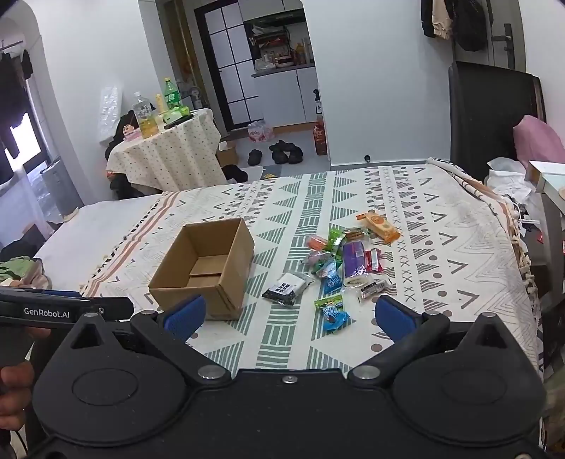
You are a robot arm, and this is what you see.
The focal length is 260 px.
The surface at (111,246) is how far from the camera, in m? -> 0.774
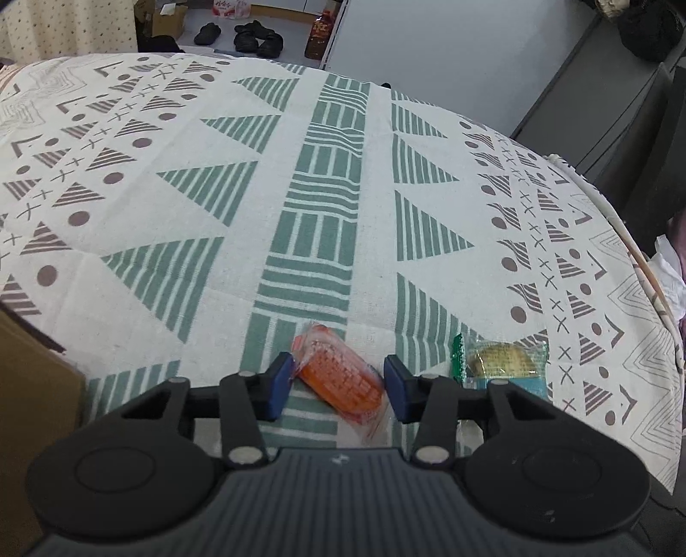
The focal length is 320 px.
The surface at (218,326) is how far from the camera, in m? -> 0.154
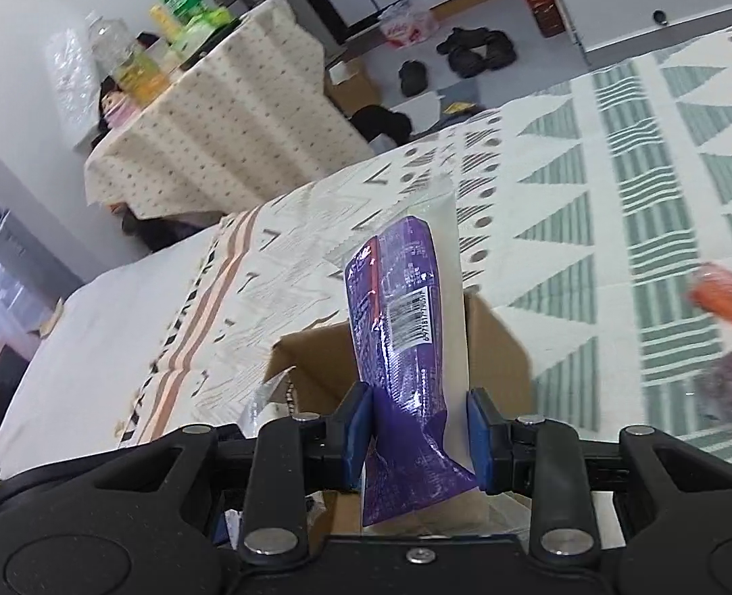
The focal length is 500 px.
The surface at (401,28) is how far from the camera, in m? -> 2.240
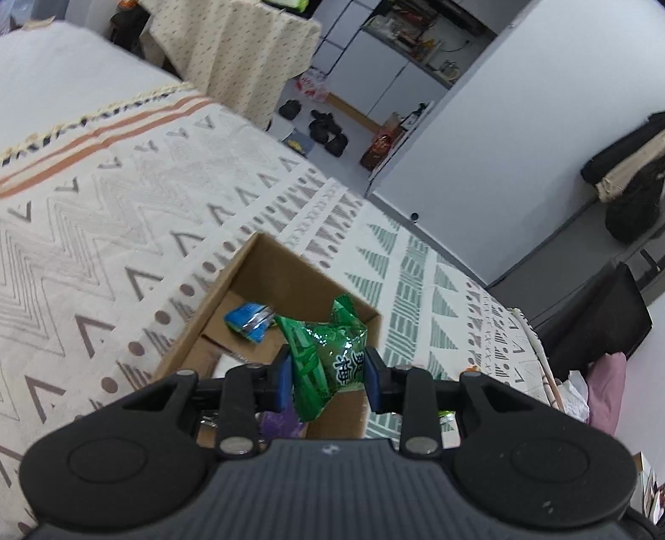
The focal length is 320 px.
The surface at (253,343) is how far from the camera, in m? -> 0.311
